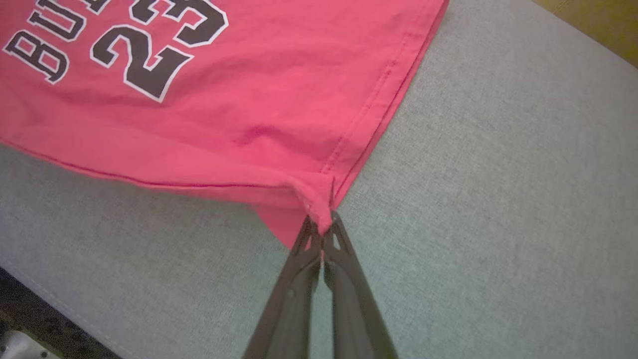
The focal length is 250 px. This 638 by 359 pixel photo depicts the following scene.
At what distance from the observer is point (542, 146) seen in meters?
0.192

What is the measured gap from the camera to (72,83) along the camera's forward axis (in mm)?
172

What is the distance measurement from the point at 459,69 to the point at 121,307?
311mm

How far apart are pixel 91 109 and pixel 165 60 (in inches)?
2.49

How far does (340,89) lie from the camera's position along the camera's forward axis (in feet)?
0.595

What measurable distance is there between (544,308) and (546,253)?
3.9 centimetres

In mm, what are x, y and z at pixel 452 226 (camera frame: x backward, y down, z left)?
(-171, 19, -93)

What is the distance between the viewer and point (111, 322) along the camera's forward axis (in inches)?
6.36

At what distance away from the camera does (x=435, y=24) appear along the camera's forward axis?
0.205 metres

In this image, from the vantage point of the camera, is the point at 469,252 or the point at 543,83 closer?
the point at 469,252

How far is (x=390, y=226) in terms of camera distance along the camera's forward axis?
0.549ft

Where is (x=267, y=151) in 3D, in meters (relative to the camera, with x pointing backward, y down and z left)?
(-0.169, -0.033, 0.035)

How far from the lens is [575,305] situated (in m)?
0.168

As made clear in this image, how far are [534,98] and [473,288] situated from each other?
17.1cm

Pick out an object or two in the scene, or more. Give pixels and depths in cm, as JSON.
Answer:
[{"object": "garment", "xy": [248, 99], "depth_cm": 17.6}]

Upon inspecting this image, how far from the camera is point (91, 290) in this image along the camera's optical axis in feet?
0.533

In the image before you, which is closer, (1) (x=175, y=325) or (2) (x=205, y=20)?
(1) (x=175, y=325)

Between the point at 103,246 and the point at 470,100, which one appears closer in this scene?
the point at 103,246
